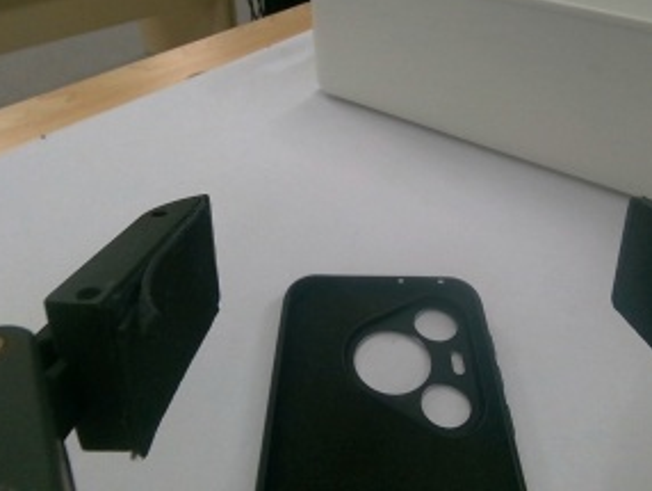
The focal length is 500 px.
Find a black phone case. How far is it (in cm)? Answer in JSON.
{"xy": [352, 439], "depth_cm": 16.1}
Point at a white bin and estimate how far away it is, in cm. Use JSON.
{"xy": [632, 78], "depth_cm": 24.0}
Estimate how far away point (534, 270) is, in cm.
23.0
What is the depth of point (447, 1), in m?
0.266
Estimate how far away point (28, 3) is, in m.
1.230
